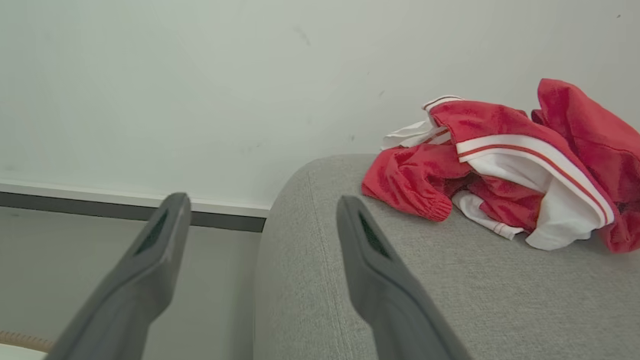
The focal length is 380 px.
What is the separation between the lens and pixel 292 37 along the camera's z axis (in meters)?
0.632

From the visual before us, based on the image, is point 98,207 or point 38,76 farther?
point 98,207

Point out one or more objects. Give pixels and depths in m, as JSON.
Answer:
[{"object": "seat", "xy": [468, 320], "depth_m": 0.271}, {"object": "clothing", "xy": [513, 168], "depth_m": 0.338}]

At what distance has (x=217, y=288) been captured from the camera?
683 mm

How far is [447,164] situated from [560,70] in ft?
1.727

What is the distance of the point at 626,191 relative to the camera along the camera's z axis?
320mm

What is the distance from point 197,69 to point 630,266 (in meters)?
0.622

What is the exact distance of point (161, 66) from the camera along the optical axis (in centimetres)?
62.7

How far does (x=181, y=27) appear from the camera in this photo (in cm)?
59.9

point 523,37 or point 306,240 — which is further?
point 523,37

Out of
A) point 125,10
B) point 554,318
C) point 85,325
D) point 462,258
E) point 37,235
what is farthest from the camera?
point 37,235

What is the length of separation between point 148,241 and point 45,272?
722 mm

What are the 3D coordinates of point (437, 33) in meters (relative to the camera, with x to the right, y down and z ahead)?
(0.197, -0.250, 0.662)

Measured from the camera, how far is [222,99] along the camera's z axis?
67.3cm

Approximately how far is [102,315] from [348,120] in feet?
2.244

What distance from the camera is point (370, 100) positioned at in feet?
2.334

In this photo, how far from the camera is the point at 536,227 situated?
340 millimetres

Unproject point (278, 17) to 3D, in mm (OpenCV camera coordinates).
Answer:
(-70, -271, 613)
